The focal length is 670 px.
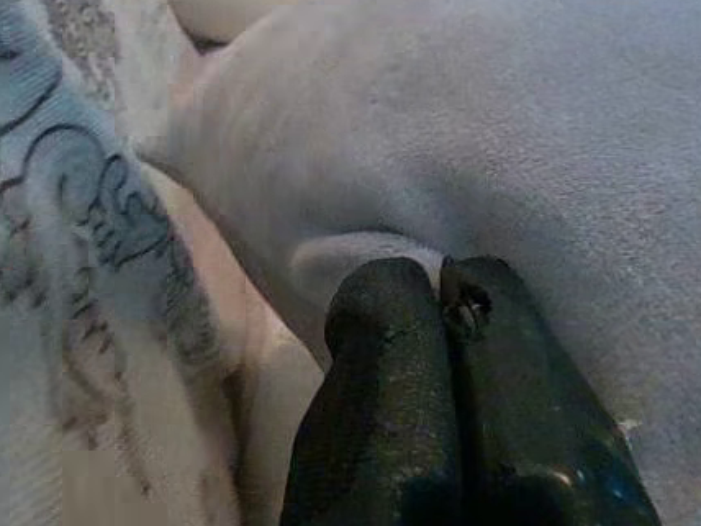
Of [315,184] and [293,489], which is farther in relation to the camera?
[315,184]

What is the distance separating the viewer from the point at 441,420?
0.214 ft

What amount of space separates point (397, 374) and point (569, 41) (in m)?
0.072

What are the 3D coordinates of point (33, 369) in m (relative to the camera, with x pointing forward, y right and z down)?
(0.153, -0.069, 0.023)

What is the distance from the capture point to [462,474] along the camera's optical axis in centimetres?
6.5

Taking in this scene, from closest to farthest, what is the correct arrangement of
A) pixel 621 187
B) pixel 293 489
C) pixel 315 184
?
pixel 293 489 < pixel 621 187 < pixel 315 184

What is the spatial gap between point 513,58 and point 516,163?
1.04 inches

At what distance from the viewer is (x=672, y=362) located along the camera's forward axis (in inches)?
2.99

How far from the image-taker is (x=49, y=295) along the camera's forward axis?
0.167 metres

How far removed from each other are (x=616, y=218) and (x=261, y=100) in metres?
0.142

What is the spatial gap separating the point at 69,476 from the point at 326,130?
97 millimetres

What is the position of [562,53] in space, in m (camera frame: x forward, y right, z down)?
(0.110, 0.035, -0.035)

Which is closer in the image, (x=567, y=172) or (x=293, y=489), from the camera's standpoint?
(x=293, y=489)

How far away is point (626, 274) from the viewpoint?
3.25 inches

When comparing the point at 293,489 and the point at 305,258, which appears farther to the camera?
the point at 305,258

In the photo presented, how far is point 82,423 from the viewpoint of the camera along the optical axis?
0.562ft

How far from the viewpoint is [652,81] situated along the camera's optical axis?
100 millimetres

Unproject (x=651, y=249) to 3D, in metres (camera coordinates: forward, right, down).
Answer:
(0.082, 0.037, -0.002)

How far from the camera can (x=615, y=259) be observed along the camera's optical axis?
0.084 metres

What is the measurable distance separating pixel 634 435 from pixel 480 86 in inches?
2.50

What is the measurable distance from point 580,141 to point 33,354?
4.89 inches

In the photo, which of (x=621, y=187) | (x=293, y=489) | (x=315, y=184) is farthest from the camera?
(x=315, y=184)

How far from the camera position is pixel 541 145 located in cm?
9.9
